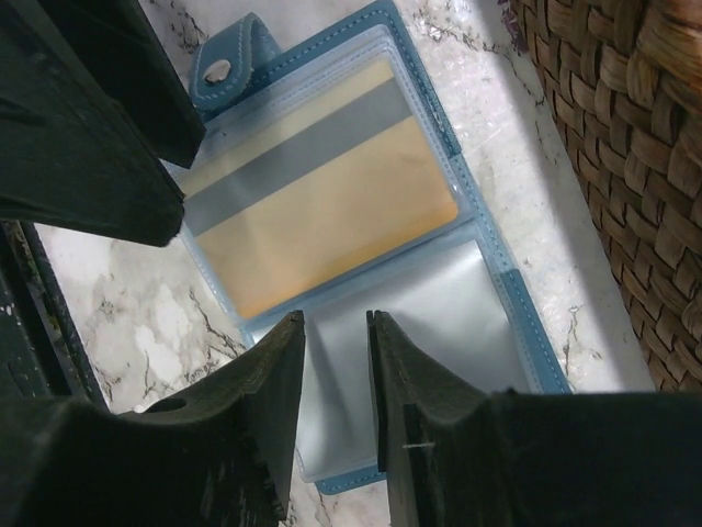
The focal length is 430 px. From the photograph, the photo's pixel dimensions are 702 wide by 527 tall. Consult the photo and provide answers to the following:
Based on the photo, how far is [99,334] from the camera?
0.19 m

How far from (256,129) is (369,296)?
0.221 feet

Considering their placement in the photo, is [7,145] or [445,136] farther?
[445,136]

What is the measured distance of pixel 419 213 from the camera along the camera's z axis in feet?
0.45

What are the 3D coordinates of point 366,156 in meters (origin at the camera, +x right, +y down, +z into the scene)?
(0.004, -0.035, 0.137)

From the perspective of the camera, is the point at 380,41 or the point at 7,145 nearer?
the point at 7,145

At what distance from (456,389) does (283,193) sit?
0.291ft

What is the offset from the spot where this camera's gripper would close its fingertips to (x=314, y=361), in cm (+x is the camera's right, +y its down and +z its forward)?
(-0.9, 1.5, 0.5)

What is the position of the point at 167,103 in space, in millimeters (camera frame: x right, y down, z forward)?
(-54, -47, 123)

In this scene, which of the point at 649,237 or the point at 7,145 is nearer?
the point at 7,145

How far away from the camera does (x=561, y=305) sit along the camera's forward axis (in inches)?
5.83

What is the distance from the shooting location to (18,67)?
0.228ft

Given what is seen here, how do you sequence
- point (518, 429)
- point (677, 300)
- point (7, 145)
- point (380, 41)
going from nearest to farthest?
point (518, 429), point (7, 145), point (677, 300), point (380, 41)

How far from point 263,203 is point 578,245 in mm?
107

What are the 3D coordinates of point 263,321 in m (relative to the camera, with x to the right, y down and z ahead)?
(-0.033, 0.020, 0.155)

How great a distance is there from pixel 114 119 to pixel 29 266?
6.01 inches

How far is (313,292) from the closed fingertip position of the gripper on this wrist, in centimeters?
1.4

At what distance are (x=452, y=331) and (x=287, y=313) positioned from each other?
5.5cm

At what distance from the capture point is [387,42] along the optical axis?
0.14 m

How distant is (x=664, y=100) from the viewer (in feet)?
0.25

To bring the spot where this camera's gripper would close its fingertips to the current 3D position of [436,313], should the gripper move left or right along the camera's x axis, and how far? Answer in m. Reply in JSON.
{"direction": "right", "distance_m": 0.033}

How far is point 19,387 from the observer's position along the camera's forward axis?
20.0cm

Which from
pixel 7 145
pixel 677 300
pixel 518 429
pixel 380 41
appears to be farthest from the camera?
pixel 380 41

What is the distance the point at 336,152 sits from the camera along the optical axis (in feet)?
0.45

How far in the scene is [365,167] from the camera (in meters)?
0.14

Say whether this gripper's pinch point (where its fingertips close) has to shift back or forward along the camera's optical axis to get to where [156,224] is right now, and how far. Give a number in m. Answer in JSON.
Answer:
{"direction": "back", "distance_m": 0.053}

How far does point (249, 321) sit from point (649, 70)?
0.13m
